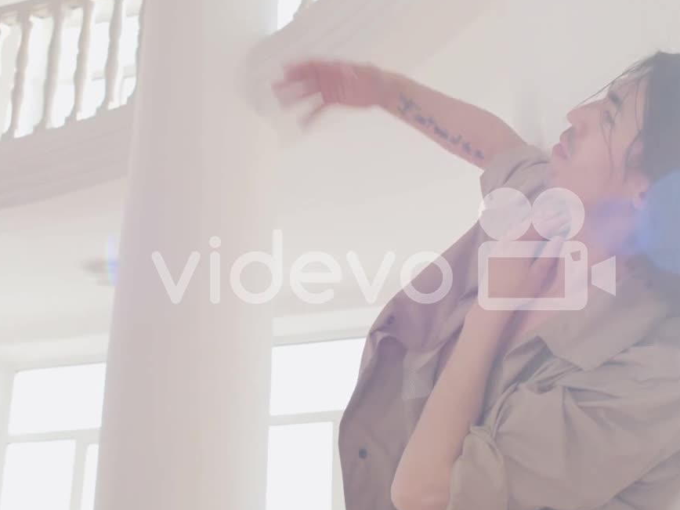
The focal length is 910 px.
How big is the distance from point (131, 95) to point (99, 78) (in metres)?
2.40

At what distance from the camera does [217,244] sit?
94.8 inches

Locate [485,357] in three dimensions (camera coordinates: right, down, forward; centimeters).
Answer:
(16, 12, 103)

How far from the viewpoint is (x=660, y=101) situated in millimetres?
1012

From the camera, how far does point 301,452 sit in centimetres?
585

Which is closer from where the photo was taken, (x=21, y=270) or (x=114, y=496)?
(x=114, y=496)

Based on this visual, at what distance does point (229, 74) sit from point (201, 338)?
78 centimetres

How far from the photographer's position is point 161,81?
2.54 metres

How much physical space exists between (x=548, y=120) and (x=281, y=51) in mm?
1493

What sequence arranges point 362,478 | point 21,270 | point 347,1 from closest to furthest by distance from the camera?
1. point 362,478
2. point 347,1
3. point 21,270

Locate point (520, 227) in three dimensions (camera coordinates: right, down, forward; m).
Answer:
(0.22, -0.03, 1.11)

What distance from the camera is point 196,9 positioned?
8.63 feet

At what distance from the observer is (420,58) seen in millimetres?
2813

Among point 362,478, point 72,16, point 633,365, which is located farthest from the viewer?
point 72,16

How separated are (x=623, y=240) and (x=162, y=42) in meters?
1.86

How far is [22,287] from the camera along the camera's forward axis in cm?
508

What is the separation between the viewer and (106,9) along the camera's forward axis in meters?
5.86

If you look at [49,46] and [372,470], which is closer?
[372,470]

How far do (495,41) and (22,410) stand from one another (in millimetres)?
4901

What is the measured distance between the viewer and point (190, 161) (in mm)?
2426

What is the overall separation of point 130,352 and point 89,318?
3560mm

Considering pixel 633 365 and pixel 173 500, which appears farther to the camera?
pixel 173 500

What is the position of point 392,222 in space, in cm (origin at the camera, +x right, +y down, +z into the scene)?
(25, -16, 434)
